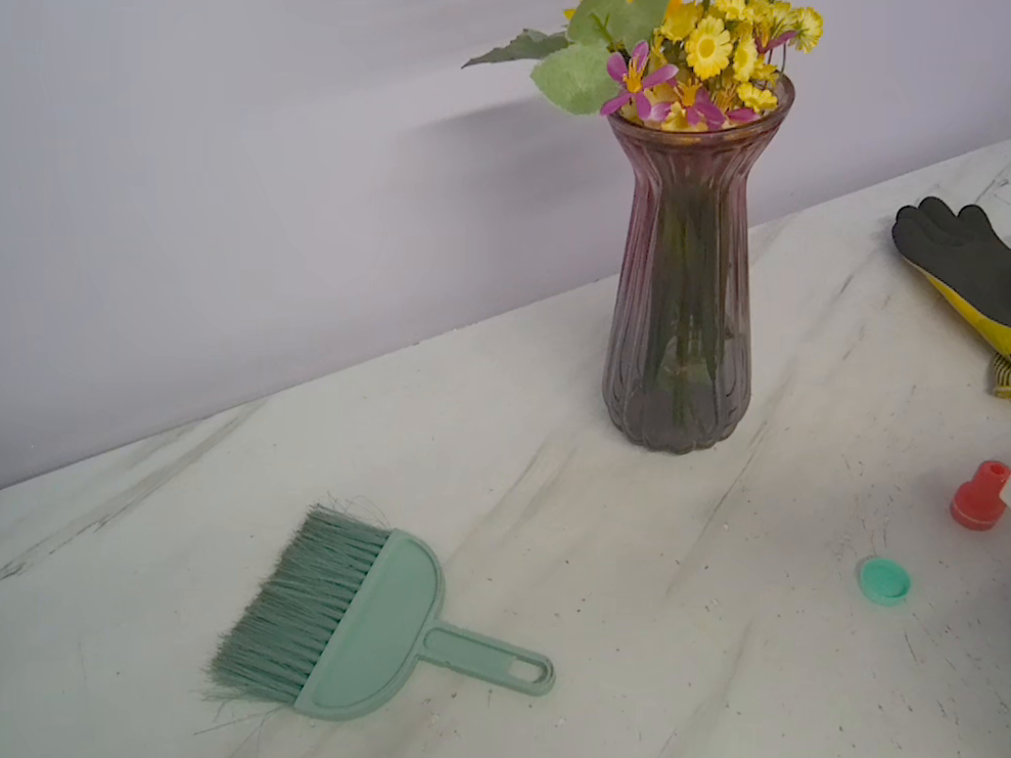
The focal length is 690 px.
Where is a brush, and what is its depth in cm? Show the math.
Location: (338, 614)
Edges: (257, 594), (551, 687)
Size in the image = sqrt((551 - 257)^2 + (687 - 594)^2) = 308 px
Physical size ≈ 19.2 cm
Depth = focal length * physical size / size in the image = 690 * 19.2 / 308 = 43.0 cm
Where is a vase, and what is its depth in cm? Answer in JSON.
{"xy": [684, 269], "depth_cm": 40.3}
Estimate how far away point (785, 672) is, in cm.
37.5
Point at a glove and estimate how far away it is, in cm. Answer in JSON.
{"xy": [1008, 279], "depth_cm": 55.1}
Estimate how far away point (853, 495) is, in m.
0.447
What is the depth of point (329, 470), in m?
0.513
